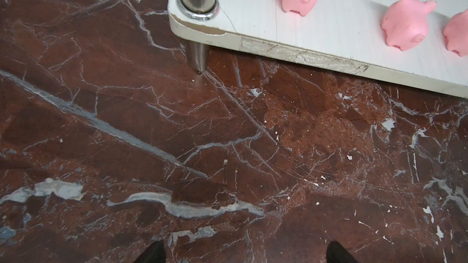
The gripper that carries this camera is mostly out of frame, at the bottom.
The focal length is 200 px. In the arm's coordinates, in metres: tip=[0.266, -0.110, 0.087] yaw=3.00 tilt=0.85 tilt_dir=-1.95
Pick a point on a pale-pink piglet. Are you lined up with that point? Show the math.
Pale-pink piglet: at (405, 22)
Going straight down, the gripper lands at: (221, 239)
Gap right in the picture ≈ 0.140 m
Gap up in the picture ≈ 0.162 m
Picture right, in the arm's axes = (cos(yaw), sin(yaw)) = (cos(3.00), sin(3.00)) = (-0.990, 0.141)
Picture up, in the arm's axes = (-sin(yaw), cos(yaw)) = (-0.141, -0.990)
Move = gap right * picture right + gap up * picture up = 0.140 * (-0.990, 0.141) + 0.162 * (-0.141, -0.990) = (-0.161, -0.141) m
Goal = tip + move = (0.266, -0.110) + (-0.161, -0.141) = (0.105, -0.251) m
Distance to move = sqrt((-0.161)^2 + (-0.141)^2) = 0.214 m
Lined up (within 0.02 m)? 0.214 >= 0.02, so no
